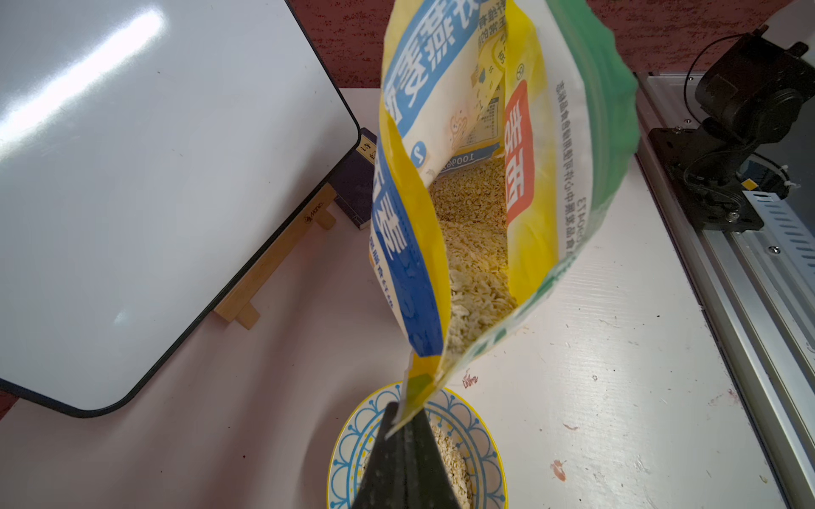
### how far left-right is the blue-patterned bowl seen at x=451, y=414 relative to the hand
Probably 4 centimeters to the right.

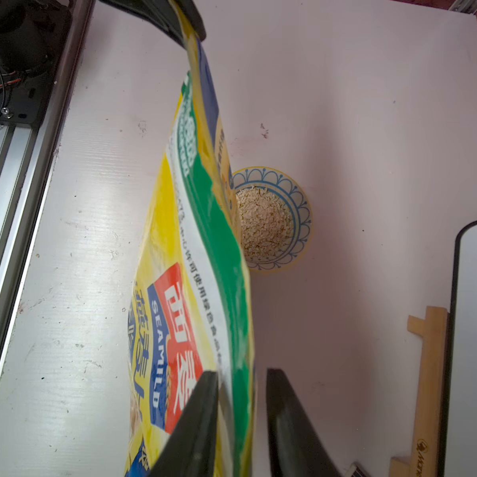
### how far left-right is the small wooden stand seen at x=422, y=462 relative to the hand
Probably 18 centimeters to the right.

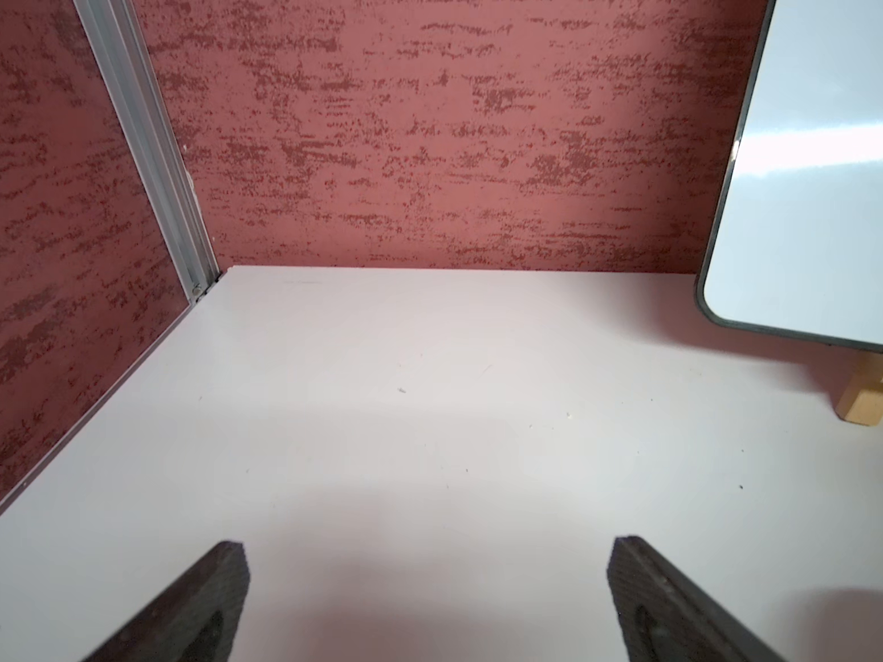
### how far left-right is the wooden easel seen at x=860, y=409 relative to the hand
Probably 30 centimeters to the right.

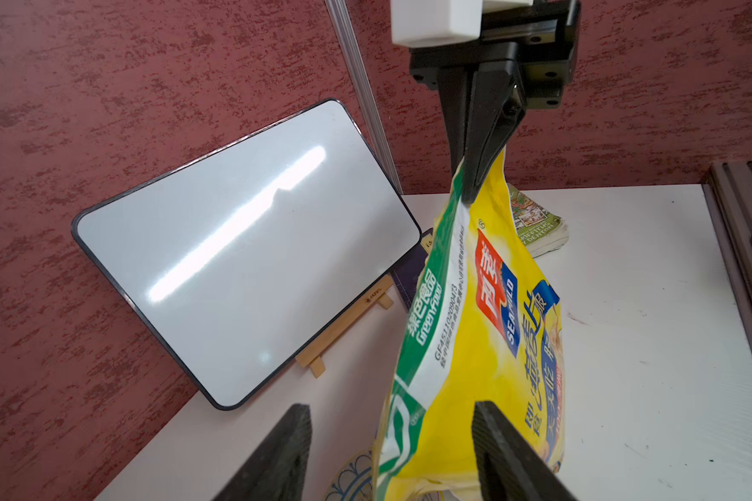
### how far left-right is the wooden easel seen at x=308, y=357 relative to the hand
Probably 12 centimeters to the left.

